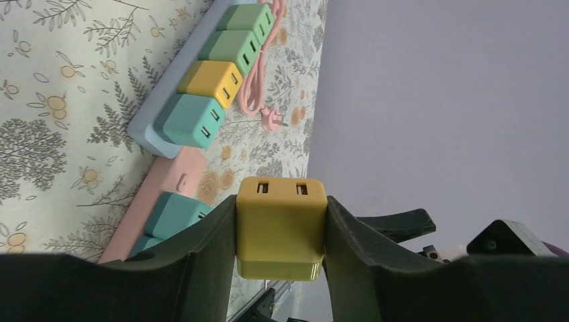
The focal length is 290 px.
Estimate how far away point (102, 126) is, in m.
0.234
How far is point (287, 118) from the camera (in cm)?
56.1
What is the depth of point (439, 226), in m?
0.653
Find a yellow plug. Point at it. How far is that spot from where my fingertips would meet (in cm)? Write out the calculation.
Where the fingertips would meet: at (281, 200), depth ≈ 14.9 cm
Yellow plug: at (281, 202), depth ≈ 12.3 cm
Ahead = object depth - fingertip depth = 12.3 - 14.9 = -2.6 cm
Right of the fingertips ≈ 0.0 cm
Down from the fingertips ≈ -0.2 cm
Straight-line distance = √(ahead² + right² + down²) = √((-2.6)² + 0.0² + (-0.2)²) = 2.6 cm
